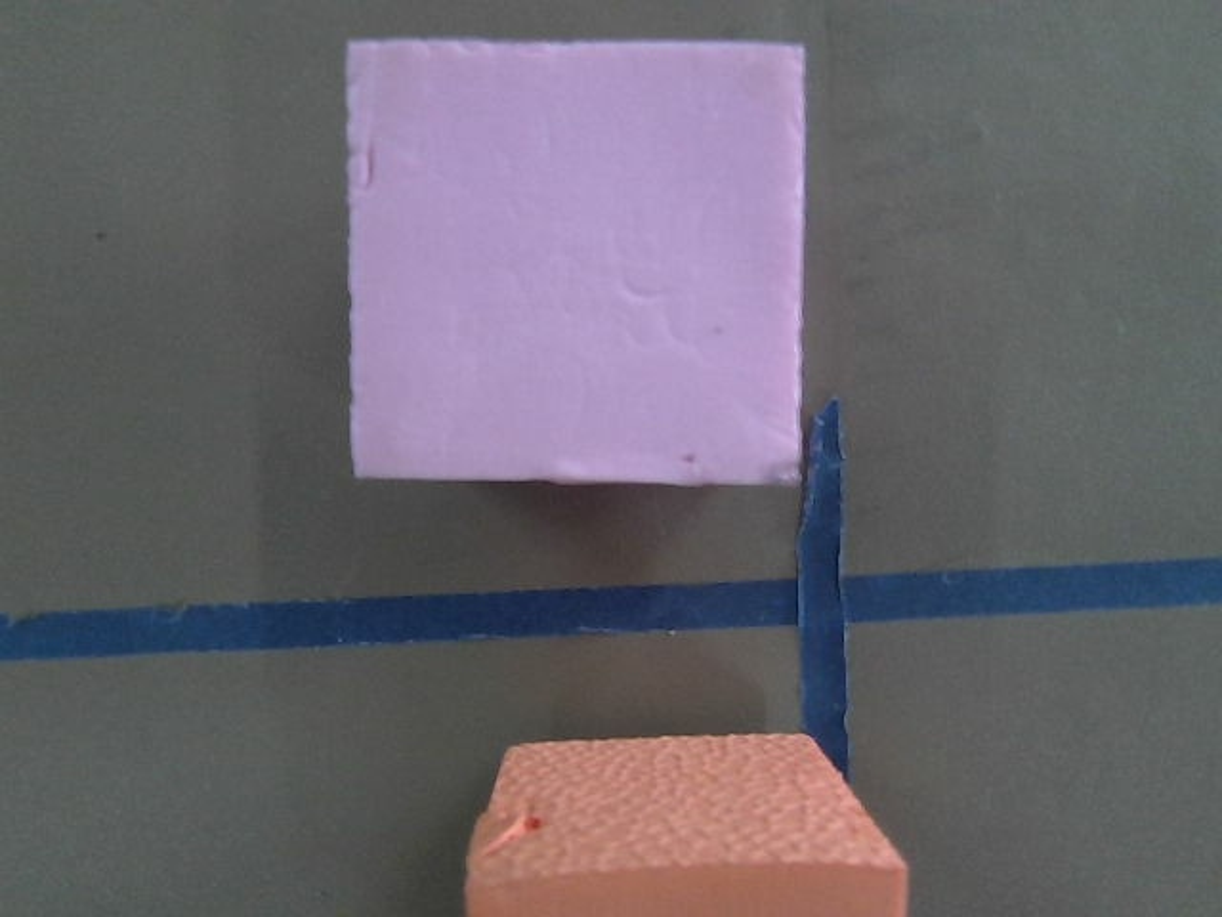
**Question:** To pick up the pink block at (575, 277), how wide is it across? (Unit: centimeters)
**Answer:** Around 6.0 cm across.

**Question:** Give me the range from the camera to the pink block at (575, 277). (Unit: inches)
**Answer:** I'd estimate 4.7 in.

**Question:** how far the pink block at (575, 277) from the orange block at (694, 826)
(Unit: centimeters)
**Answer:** About 7.9 cm.

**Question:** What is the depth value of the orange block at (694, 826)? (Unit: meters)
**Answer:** I'd estimate 0.127 m.

